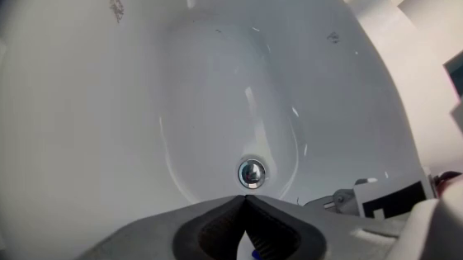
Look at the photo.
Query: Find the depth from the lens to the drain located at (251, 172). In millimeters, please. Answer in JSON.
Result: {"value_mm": 284}
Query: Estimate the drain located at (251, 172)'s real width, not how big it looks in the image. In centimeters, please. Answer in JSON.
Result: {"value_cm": 6.5}
